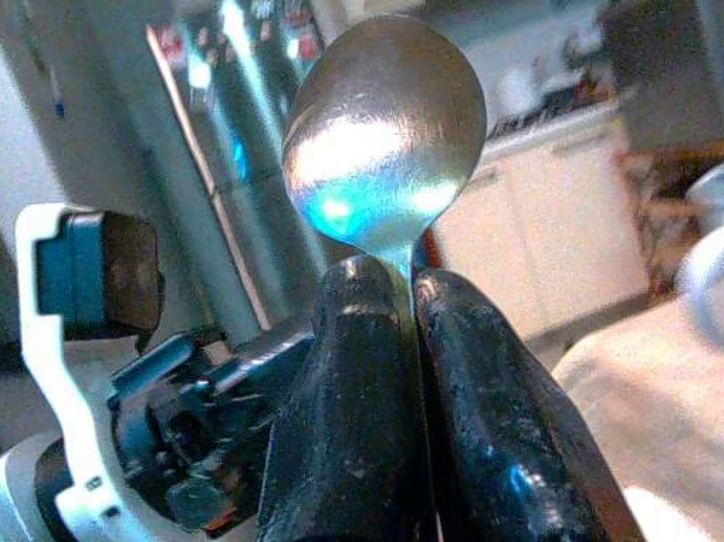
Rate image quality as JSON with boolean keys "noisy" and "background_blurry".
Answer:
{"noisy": true, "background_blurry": true}
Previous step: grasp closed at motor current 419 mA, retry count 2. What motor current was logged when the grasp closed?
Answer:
The motor current was 419 mA when the grasp closed.
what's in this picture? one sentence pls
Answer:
A gripper with black fingers holds a metal spoon upright, with pale cabinets, a tall shiny metallic surface and a light-coloured tabletop blurred behind it.
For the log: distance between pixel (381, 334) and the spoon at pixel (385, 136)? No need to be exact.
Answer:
Approx. 6 centimetres
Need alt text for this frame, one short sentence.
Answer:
Two black gripper fingers hold up a shiny metal spoon in a kitchen.
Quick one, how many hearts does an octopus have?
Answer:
An octopus has three hearts.
